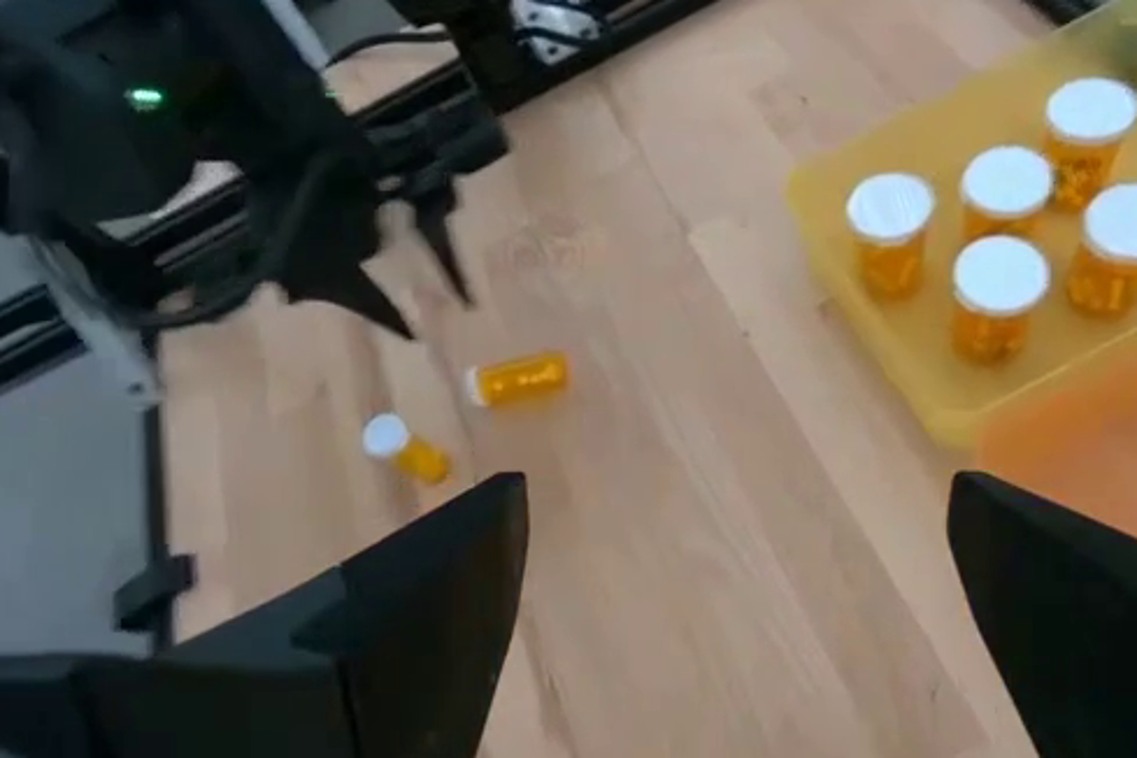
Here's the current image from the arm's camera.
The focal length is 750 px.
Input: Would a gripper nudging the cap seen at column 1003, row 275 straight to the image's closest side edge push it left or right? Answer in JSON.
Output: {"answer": "right"}
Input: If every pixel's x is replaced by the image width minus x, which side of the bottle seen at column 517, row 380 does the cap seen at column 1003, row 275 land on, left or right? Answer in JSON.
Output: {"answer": "left"}
